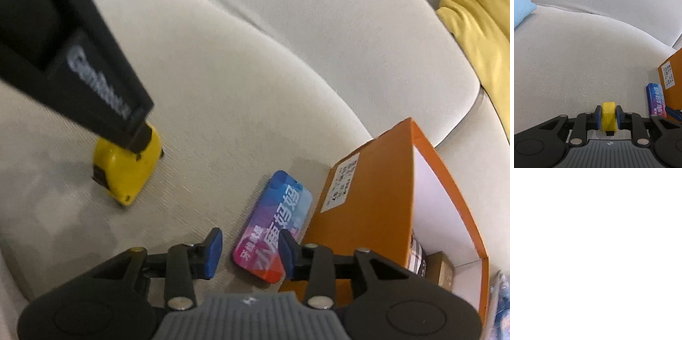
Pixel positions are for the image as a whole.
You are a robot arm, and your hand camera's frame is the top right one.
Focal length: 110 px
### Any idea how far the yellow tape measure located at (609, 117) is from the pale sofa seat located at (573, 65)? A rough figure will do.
around 14cm

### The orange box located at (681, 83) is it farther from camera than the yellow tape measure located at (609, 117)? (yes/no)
yes

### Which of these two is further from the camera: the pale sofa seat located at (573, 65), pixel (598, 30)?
pixel (598, 30)

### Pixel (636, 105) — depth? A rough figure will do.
around 23cm

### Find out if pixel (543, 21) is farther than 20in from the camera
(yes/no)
no

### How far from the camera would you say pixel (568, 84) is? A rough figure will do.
around 21cm

